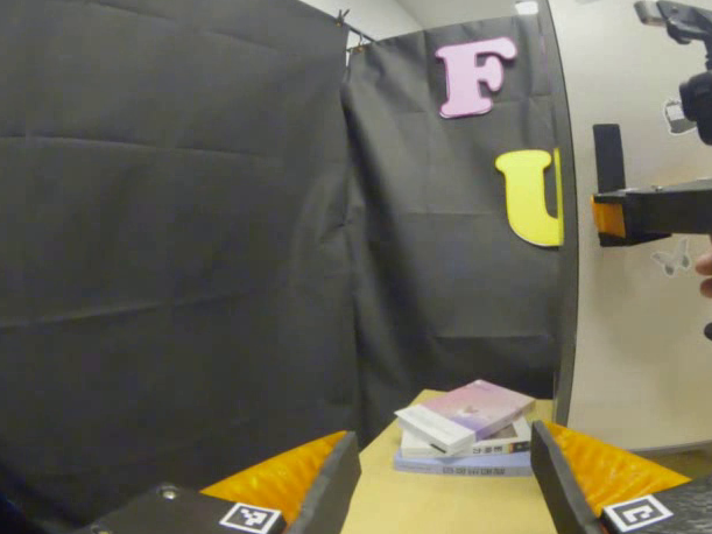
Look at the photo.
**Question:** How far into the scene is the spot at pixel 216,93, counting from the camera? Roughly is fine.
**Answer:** I'd say 0.87 m.

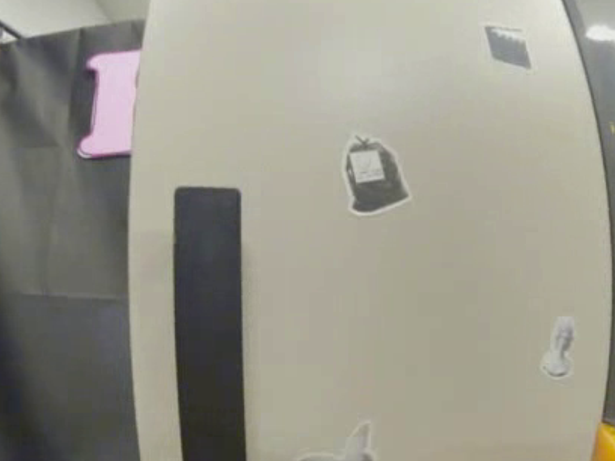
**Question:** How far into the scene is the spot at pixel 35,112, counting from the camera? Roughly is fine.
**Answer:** I'd say 1.04 m.

